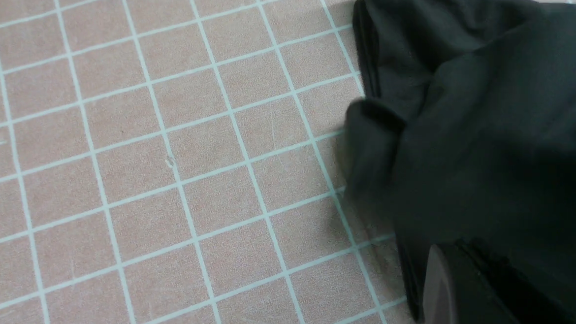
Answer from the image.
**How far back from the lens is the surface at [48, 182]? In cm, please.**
Roughly 29.5 centimeters from the viewpoint.

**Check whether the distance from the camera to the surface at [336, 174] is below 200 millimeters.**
no

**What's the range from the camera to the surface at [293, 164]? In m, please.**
About 0.305 meters from the camera.

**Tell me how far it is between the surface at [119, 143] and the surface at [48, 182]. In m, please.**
Estimated: 0.051 meters.

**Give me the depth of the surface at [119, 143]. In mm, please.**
305 millimeters from the camera.

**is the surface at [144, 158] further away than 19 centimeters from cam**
yes

